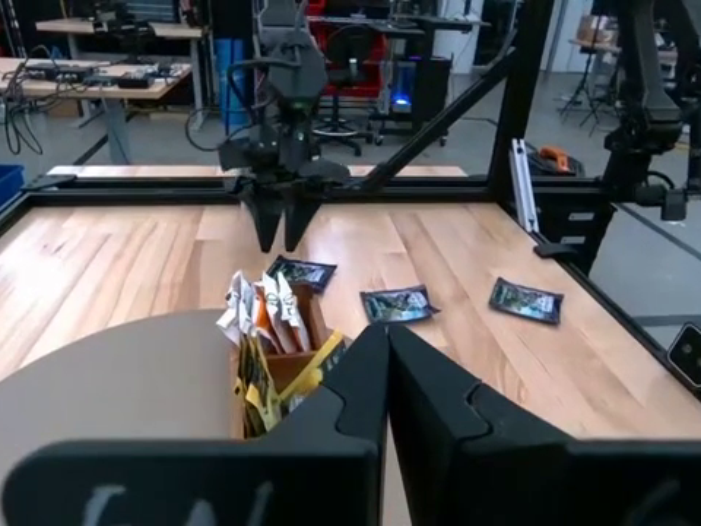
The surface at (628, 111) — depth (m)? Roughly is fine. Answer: about 0.77 meters
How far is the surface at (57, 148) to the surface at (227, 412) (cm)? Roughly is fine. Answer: about 356 centimeters
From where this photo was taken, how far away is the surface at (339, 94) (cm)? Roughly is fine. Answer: about 374 centimeters
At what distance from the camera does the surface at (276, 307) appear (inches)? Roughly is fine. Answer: about 14 inches
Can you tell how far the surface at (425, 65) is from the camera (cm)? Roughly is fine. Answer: about 357 centimeters
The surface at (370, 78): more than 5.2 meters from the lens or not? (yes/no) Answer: no
